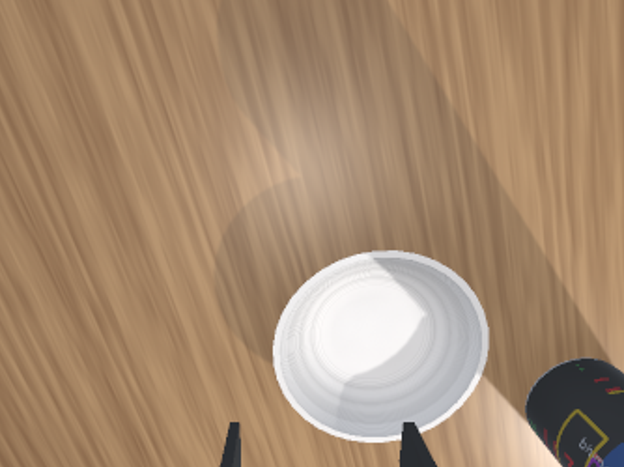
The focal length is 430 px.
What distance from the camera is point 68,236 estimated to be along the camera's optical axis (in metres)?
0.199

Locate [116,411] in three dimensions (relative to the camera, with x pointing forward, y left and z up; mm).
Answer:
(223, 106, -97)

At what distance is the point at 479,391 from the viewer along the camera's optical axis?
0.231 m

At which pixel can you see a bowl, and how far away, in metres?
(380, 346), 0.217 metres

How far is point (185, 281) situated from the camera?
8.18 inches

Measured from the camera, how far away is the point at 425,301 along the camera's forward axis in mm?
211

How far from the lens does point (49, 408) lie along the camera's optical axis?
220 millimetres

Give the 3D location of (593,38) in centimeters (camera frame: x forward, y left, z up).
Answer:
(19.2, -11.6, 8.0)

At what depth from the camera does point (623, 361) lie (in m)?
0.231

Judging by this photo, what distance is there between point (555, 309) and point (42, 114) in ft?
0.847

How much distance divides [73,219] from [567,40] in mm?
229

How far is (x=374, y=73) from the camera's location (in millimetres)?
191

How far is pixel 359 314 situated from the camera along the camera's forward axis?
21.2cm
